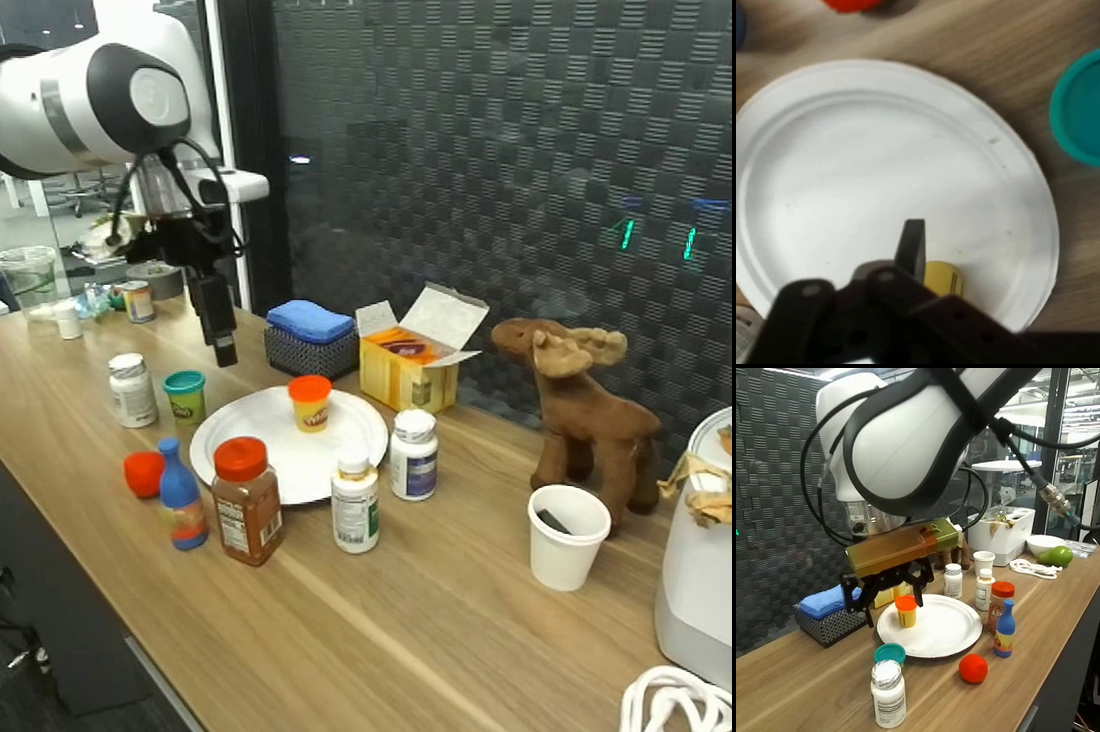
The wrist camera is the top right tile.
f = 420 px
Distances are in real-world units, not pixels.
pixel (973, 98) to pixel (919, 240) dist: 10.2cm.
pixel (798, 150) to pixel (941, 179) dist: 8.9cm.
pixel (802, 198) to pixel (837, 19) dist: 11.3cm.
pixel (973, 98) distance from lens: 21.3cm.
lens-to-pixel (822, 342) distance: 10.4cm.
depth reading for pixel (837, 19): 23.4cm.
